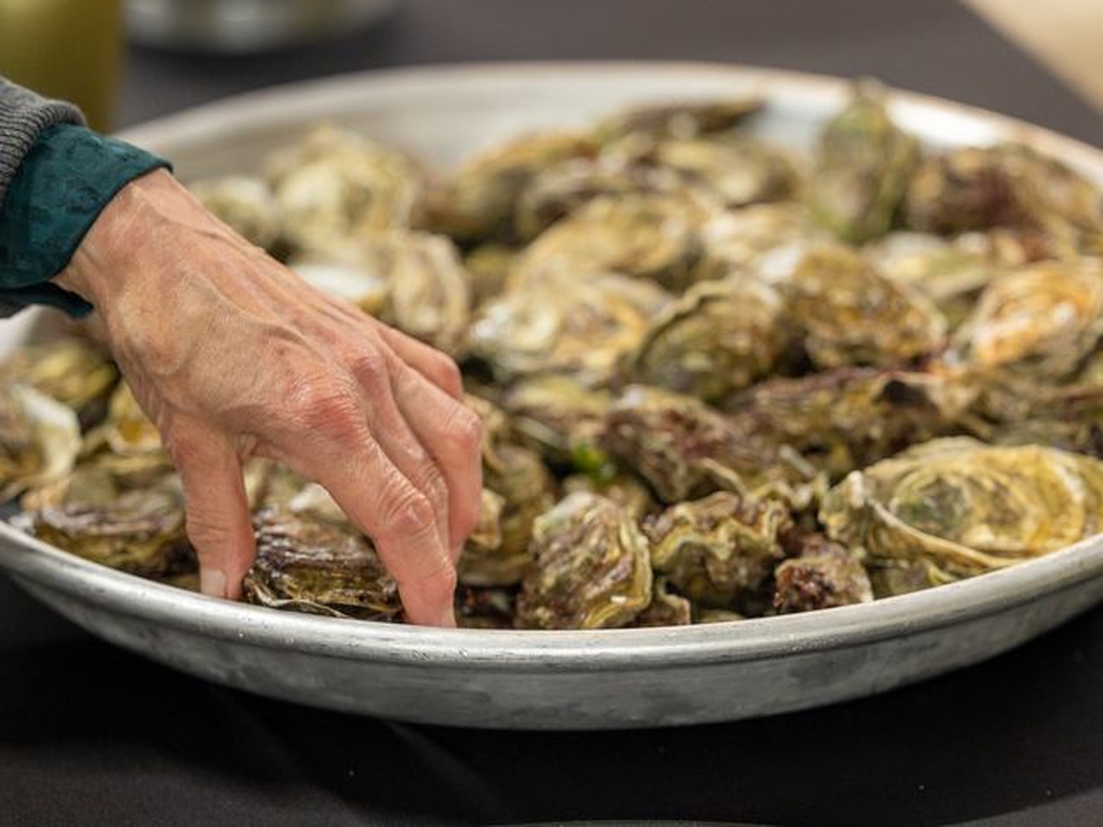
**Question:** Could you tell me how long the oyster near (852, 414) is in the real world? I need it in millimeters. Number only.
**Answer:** 95

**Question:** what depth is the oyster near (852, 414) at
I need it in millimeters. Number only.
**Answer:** 933

